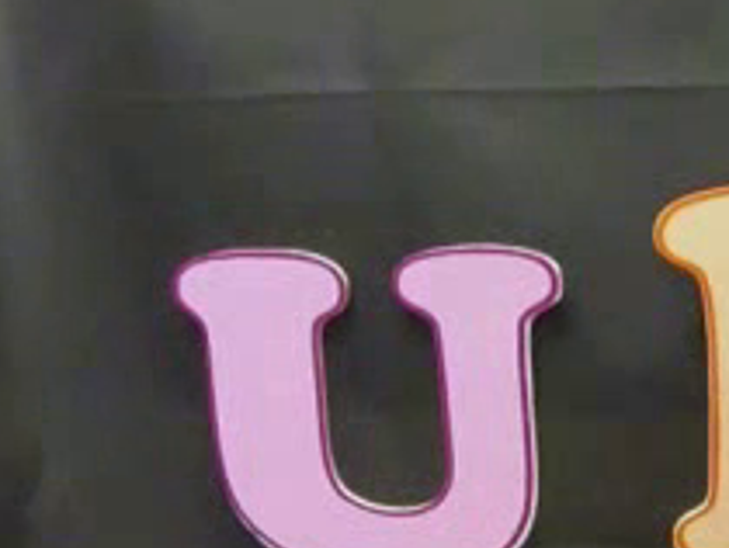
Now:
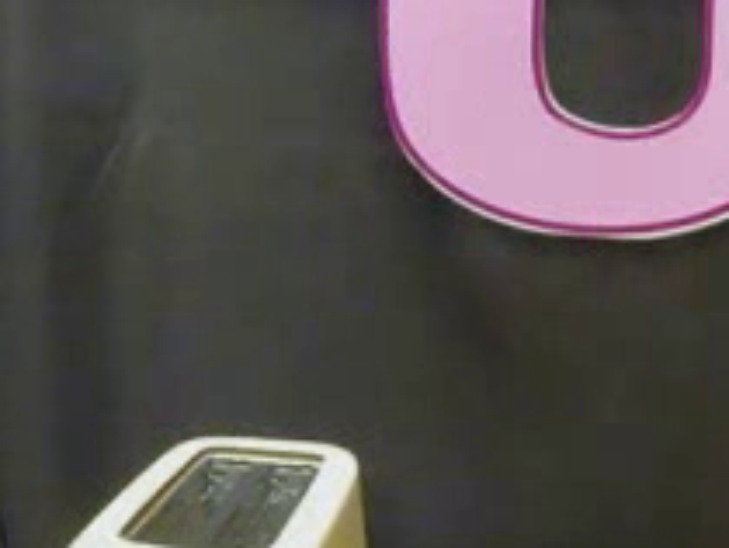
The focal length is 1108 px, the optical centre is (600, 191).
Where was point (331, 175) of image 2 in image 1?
[197, 525]
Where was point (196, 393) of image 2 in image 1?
out of view
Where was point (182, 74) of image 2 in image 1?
[71, 451]
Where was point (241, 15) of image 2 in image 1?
[108, 409]
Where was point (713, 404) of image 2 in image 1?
out of view
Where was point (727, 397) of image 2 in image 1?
out of view
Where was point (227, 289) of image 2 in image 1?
out of view
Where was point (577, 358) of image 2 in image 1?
out of view
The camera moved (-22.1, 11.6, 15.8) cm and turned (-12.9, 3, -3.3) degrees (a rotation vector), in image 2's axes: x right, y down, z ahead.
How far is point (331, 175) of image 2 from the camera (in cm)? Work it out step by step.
In image 1: (197, 525)
Lens distortion: too large to triangulate
Depth ~ 67.7 cm
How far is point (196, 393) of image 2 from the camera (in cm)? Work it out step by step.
In image 1: out of view, so can't triangulate
Depth ~ 70.3 cm
